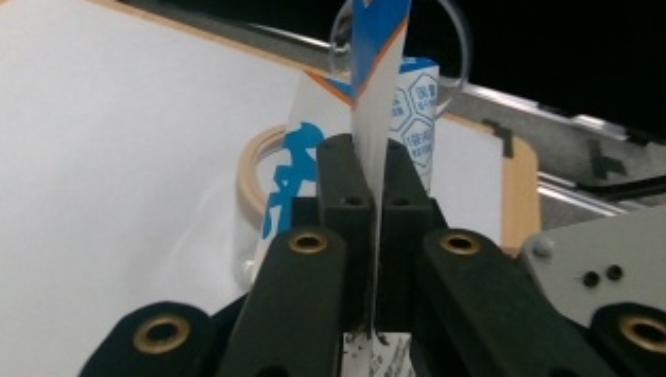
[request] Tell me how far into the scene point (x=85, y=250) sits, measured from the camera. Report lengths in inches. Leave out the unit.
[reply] 11.6
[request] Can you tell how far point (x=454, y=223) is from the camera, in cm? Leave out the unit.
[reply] 37.8
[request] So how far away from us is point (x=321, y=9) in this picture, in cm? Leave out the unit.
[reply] 140.7
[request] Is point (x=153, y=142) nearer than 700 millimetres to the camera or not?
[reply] Yep.
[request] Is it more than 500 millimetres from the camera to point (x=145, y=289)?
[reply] Nope.
